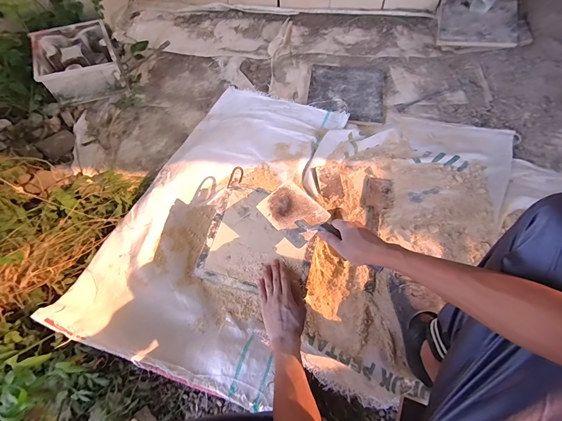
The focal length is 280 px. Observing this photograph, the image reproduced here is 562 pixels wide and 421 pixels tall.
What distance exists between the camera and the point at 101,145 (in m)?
0.902

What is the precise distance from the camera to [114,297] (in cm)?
66.9

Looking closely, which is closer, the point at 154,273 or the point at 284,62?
the point at 154,273

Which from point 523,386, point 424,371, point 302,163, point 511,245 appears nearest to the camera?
point 523,386

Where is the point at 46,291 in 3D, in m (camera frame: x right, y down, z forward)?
(-0.525, 0.181, 0.631)

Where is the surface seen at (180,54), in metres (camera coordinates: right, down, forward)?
(-0.371, -0.577, 1.039)

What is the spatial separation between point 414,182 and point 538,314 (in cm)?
55.3

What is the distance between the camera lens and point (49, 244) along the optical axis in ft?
2.179

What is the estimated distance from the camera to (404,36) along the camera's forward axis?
1.037 metres

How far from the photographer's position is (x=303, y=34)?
3.520 ft

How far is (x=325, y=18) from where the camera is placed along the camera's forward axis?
1.092m

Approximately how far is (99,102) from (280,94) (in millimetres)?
620

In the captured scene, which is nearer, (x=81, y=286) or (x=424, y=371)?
(x=424, y=371)

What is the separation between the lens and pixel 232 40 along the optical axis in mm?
1054

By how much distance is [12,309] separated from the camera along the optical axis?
61.3cm

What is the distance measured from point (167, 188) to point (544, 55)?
1285 mm

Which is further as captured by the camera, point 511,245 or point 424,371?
point 424,371

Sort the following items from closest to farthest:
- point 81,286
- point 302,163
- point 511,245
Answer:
1. point 511,245
2. point 81,286
3. point 302,163

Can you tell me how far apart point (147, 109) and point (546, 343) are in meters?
1.102

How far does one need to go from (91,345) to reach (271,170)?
59.3cm

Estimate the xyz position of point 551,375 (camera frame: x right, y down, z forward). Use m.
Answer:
(0.303, 0.185, 0.315)

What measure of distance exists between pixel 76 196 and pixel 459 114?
1153mm

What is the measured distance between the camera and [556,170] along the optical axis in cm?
80.3
